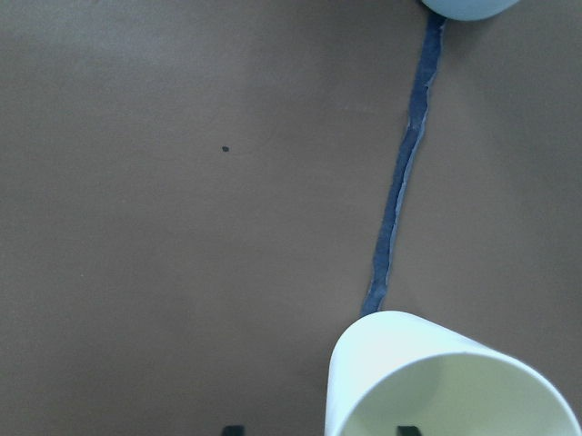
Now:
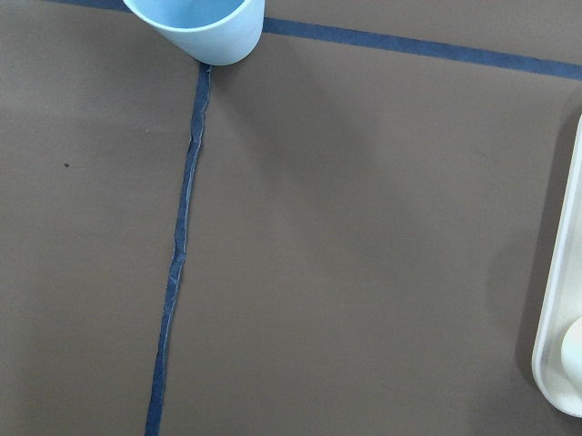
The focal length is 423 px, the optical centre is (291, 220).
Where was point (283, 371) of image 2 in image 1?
out of view
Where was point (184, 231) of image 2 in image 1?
[387, 254]
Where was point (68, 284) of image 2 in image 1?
[215, 320]
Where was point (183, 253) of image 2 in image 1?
[383, 286]
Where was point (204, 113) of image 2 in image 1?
[430, 88]
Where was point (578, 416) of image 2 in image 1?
out of view
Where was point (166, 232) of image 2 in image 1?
[362, 255]
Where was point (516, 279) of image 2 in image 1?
out of view
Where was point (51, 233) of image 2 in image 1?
[196, 246]
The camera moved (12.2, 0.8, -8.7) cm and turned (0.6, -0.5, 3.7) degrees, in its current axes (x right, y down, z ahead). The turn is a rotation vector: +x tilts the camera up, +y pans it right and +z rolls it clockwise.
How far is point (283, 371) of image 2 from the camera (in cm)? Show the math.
Same point in image 1: out of view, so can't triangulate
Depth ≈ 28.9 cm
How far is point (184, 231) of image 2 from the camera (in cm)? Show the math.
Same point in image 1: (387, 254)
Lens distortion: small
With the camera's turn undone = (387, 254) rotated by (-0.6, 0.5, -3.7) degrees = (393, 252)
Disparity in x = 393 − 184 = 209 px
Pixels from centre = 393 − 291 = 102 px
Depth = (focal length × move right − pixels from centre × move ahead) / disparity = (423 × 12.2 − 102 × (-8.7)) / 209 = (5160.6 − (-887.4)) / 209 = 6048 / 209 = 28.9 cm
